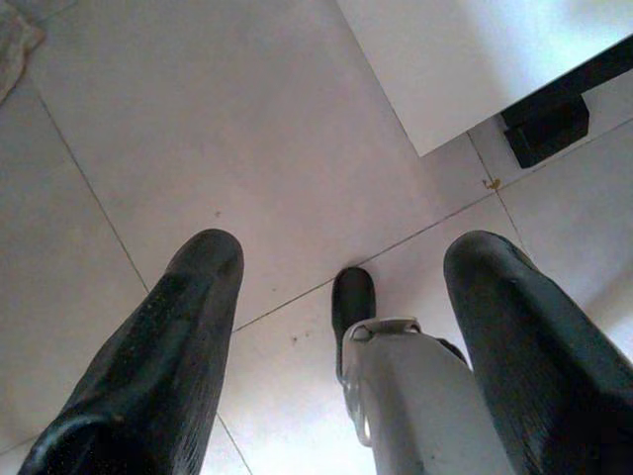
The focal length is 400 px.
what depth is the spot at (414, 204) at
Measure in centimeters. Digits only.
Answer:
61.9
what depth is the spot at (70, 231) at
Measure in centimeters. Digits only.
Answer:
61.8
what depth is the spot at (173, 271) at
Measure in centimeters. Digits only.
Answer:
7.8
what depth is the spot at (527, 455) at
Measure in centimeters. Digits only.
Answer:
6.8
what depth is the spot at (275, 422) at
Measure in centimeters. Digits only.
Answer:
62.6
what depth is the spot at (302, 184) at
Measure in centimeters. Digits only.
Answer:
61.8
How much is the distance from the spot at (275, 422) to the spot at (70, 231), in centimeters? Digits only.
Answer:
43.3
